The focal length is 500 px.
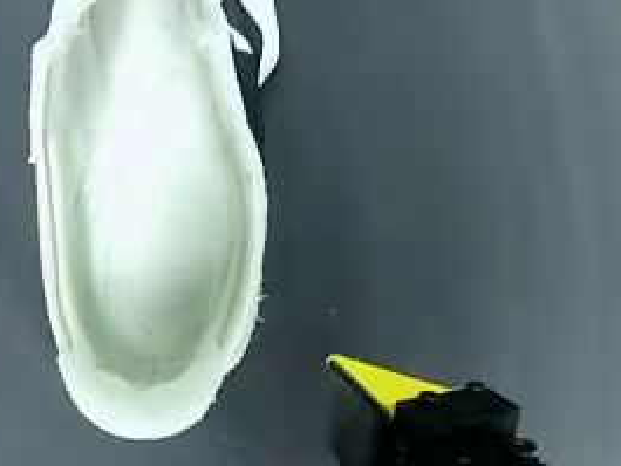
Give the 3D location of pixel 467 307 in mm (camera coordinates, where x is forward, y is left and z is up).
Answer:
(289, -97, -46)

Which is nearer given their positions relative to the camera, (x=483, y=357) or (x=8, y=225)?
(x=8, y=225)

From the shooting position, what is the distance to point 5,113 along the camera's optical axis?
0.711ft

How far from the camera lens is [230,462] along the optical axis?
25.0 cm

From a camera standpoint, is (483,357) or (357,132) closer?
(357,132)

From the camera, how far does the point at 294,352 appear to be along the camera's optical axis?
259 mm

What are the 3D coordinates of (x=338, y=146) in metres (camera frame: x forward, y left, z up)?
(0.267, -0.016, 0.046)

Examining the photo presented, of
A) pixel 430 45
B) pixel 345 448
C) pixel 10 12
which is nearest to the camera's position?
pixel 345 448

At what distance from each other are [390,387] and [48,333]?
0.194 m

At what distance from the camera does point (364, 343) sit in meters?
0.270

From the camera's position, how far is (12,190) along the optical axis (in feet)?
0.715

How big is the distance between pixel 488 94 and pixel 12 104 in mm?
284

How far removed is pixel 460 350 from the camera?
0.288 meters

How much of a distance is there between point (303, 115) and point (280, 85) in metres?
0.021

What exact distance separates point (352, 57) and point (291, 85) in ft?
0.138

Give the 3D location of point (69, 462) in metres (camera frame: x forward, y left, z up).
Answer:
(0.225, 0.119, -0.129)

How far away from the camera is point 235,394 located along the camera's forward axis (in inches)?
9.84

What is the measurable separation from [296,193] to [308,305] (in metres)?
0.059

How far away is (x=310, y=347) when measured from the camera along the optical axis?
261 mm

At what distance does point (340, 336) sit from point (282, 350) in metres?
0.033

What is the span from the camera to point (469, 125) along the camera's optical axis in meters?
0.292

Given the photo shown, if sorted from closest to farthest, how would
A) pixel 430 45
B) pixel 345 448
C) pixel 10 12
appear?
pixel 345 448 < pixel 10 12 < pixel 430 45

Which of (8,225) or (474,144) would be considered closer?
(8,225)
